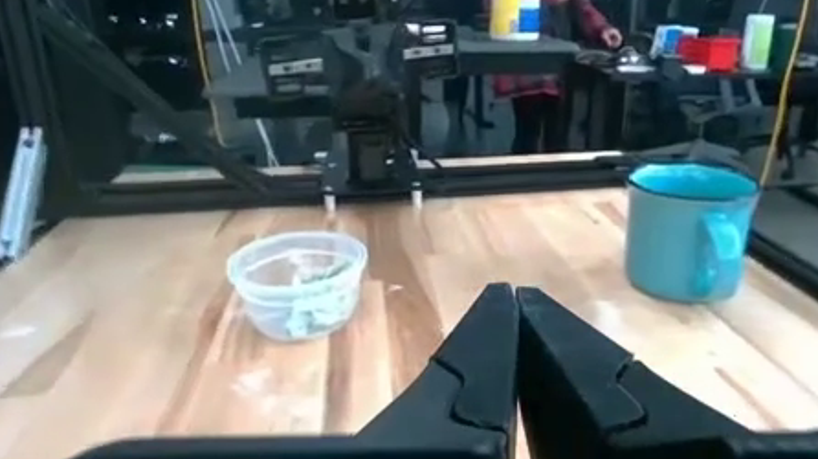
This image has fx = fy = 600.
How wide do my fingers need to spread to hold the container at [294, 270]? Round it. About 4 inches.
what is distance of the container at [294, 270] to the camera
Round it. About 20 inches.
